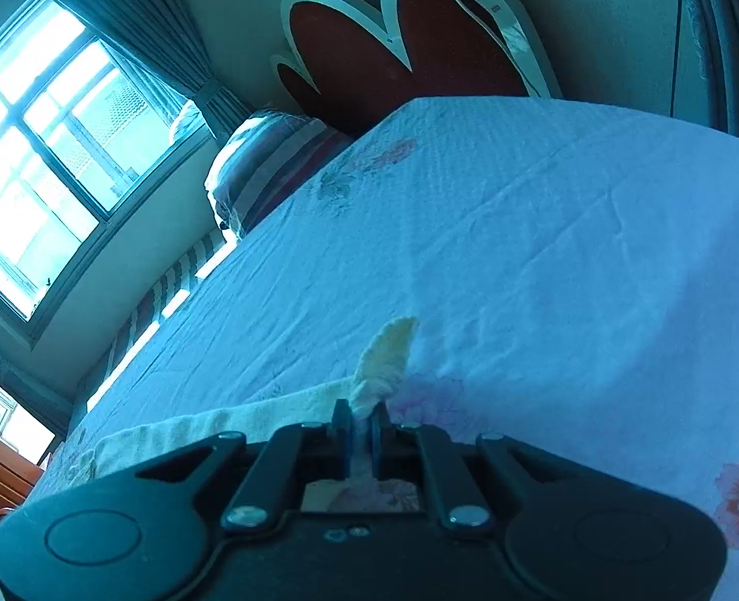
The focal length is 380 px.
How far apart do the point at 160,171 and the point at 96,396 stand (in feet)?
3.642

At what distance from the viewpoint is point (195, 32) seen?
1283 millimetres

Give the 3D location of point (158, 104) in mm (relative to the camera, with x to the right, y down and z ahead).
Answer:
(-1605, -1534, 2272)

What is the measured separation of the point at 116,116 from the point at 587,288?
3.184 meters

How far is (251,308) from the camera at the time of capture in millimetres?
327

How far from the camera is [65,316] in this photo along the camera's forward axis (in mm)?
1521

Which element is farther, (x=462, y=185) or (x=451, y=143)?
(x=451, y=143)

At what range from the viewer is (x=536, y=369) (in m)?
0.145

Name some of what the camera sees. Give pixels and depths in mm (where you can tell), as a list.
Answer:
- headboard (400, 53): 782 mm
- sheet (546, 260): 179 mm
- cream garment (387, 361)

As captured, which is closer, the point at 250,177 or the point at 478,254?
the point at 478,254

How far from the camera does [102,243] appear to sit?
1.534 metres

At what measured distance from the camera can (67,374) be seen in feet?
5.220

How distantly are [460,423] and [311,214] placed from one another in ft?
0.996

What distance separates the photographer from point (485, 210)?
0.773ft

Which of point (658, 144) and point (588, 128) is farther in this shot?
point (588, 128)

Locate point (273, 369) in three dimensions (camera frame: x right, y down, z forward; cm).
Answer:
(-6.6, 4.7, 24.8)

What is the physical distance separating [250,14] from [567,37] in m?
1.422

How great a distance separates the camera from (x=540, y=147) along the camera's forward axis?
0.815 feet
